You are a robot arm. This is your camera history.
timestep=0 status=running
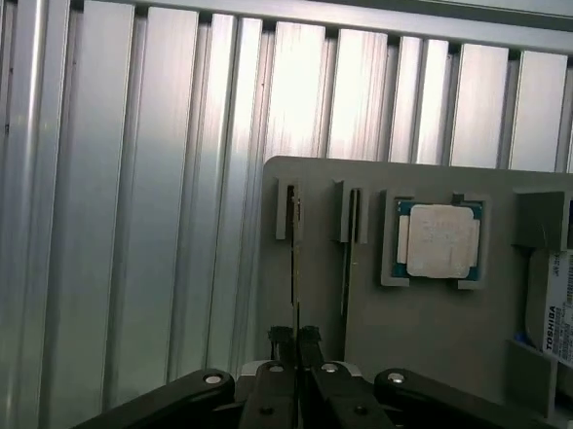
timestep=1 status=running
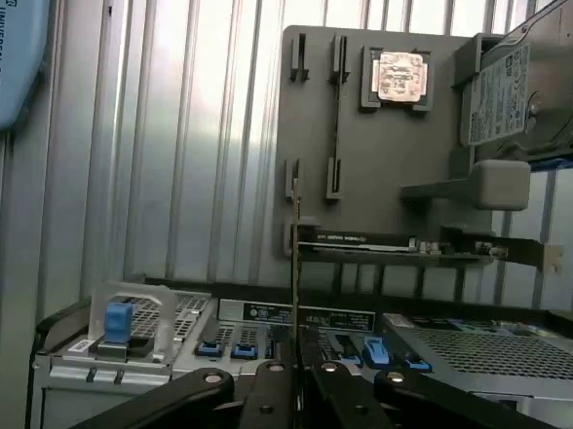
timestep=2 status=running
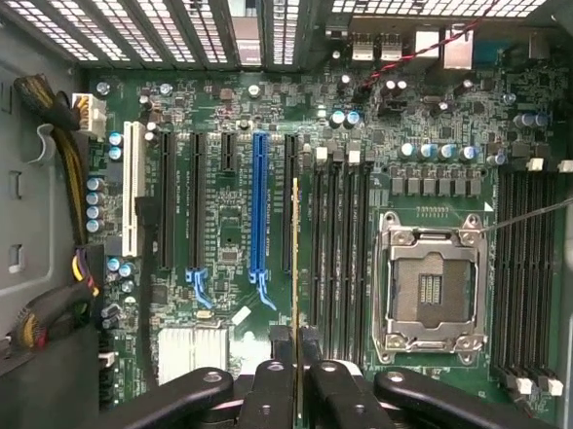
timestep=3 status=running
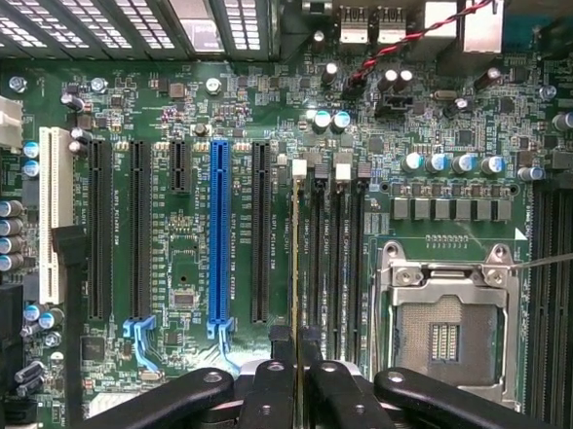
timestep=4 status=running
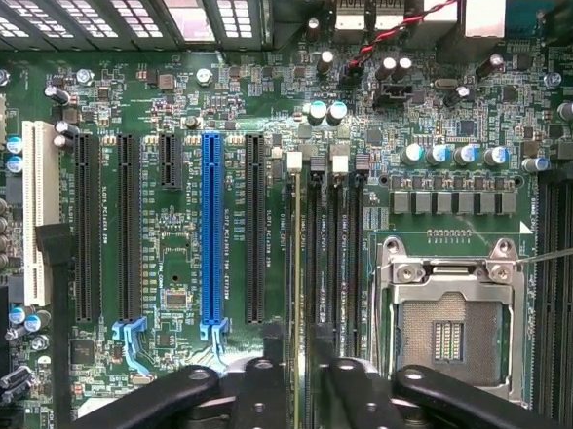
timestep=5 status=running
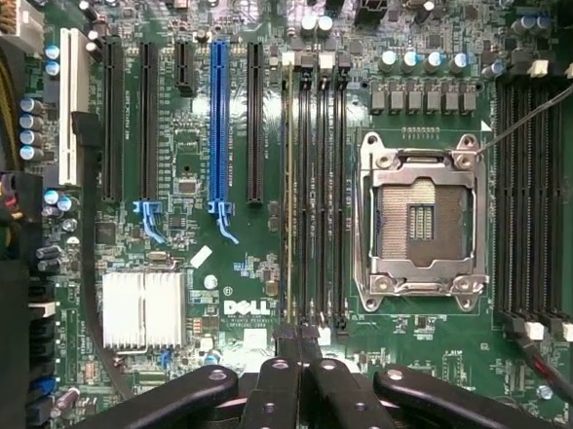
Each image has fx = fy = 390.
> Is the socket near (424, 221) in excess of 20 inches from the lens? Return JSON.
{"answer": false}
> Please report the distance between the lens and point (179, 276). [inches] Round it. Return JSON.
{"answer_in": 8}
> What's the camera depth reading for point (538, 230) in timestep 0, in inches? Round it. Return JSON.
{"answer_in": 9}
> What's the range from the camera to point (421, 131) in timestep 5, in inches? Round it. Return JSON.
{"answer_in": 9}
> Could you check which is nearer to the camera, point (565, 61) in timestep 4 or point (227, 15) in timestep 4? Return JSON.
{"answer": "point (227, 15) in timestep 4"}
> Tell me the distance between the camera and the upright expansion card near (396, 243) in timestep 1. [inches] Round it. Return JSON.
{"answer_in": 11}
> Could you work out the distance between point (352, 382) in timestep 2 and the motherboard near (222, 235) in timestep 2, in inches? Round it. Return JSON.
{"answer_in": 7}
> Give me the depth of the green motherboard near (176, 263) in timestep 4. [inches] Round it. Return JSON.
{"answer_in": 7}
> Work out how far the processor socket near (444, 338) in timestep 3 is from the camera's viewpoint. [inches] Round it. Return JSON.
{"answer_in": 8}
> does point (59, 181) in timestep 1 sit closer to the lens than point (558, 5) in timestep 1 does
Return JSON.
{"answer": false}
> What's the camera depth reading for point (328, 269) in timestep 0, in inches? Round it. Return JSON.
{"answer_in": 9}
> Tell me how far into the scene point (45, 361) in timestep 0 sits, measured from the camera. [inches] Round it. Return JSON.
{"answer_in": 9}
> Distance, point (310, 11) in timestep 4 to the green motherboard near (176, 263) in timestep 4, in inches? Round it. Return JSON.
{"answer_in": 5}
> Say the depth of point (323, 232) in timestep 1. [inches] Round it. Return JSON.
{"answer_in": 11}
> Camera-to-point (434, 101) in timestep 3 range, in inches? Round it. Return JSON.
{"answer_in": 8}
